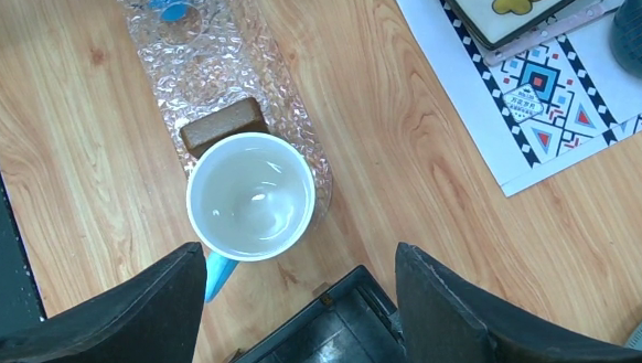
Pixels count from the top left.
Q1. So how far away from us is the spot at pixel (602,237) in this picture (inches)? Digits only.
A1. 16.2

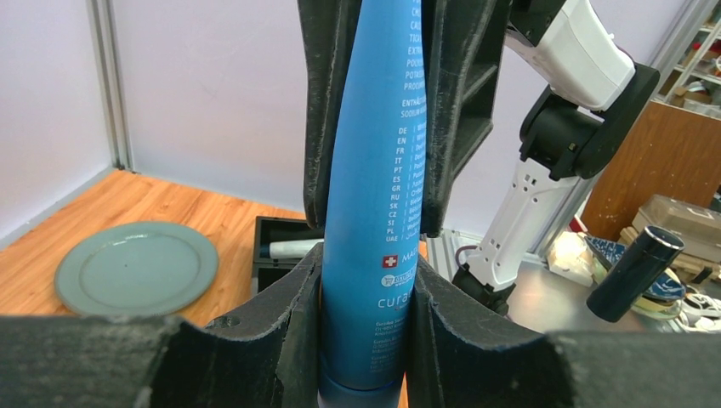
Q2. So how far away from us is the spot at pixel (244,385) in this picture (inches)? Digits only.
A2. 2.1

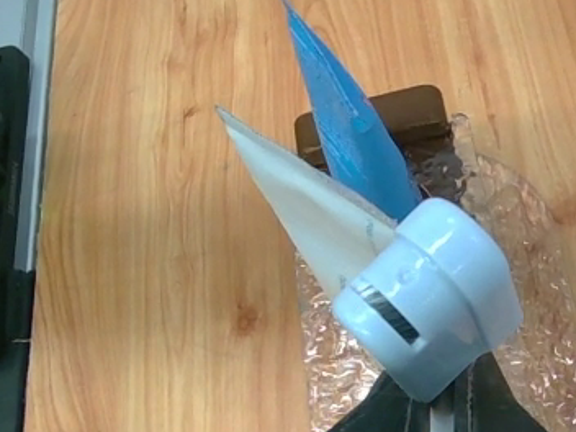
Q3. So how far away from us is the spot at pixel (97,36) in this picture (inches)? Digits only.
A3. 18.5

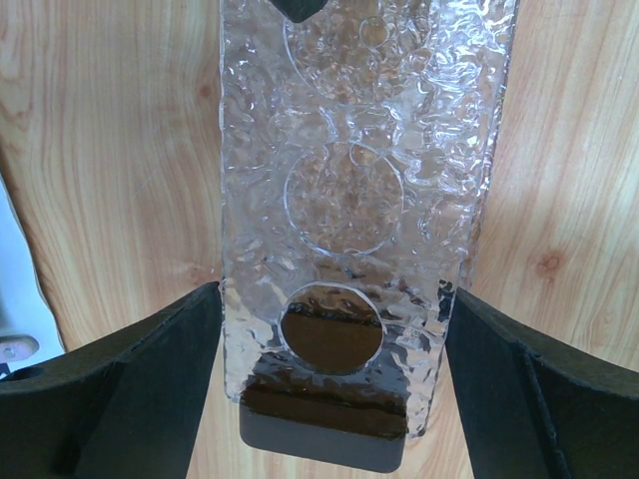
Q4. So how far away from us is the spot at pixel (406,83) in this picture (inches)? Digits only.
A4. 4.4

